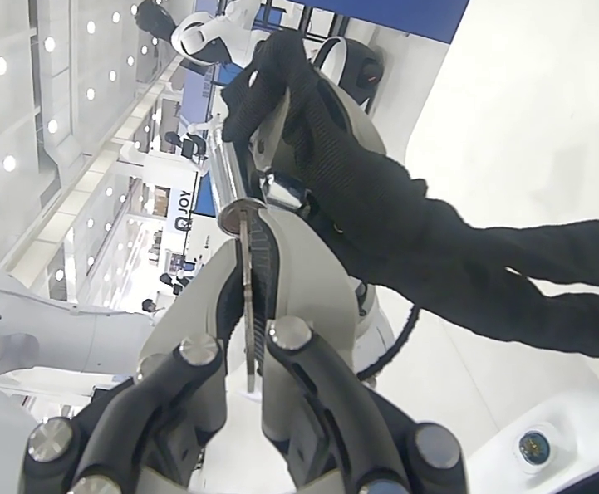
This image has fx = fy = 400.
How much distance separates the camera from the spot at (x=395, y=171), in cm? 15.3cm.
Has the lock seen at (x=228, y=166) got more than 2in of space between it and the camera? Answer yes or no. Yes.
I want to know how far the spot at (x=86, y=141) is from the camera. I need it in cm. 545.8cm.
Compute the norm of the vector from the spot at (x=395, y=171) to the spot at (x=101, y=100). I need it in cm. 661.6cm.
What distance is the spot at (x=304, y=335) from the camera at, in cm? 8.9cm.
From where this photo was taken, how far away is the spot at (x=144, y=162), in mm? 5561mm.
